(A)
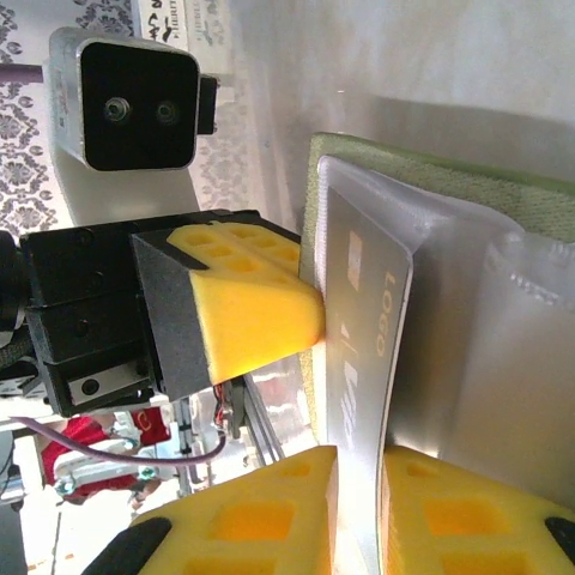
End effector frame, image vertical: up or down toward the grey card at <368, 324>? That's a move up.
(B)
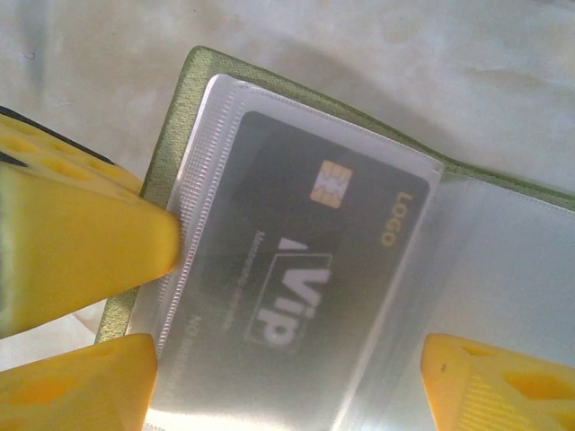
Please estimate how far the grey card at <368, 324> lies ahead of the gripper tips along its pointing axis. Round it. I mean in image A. About 1 inch.
